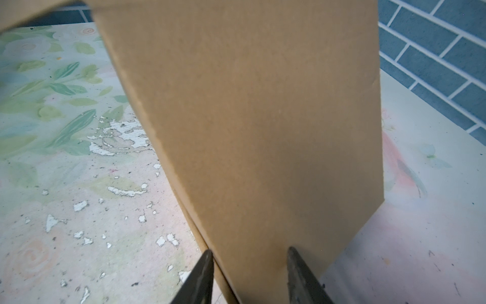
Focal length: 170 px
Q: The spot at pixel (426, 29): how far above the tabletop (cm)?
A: approx. 7.4 cm
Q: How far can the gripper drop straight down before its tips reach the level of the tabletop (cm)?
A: approx. 7.9 cm
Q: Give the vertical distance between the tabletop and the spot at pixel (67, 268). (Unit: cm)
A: approx. 0.0 cm
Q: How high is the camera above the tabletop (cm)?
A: approx. 18.5 cm
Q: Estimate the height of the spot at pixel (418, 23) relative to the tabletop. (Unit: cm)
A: approx. 7.6 cm
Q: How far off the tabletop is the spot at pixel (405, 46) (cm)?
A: approx. 3.9 cm
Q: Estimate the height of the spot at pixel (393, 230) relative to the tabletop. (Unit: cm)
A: approx. 0.0 cm
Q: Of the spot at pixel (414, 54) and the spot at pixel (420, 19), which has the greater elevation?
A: the spot at pixel (420, 19)
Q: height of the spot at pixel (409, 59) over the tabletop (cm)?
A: approx. 2.5 cm
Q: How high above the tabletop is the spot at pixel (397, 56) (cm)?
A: approx. 2.0 cm
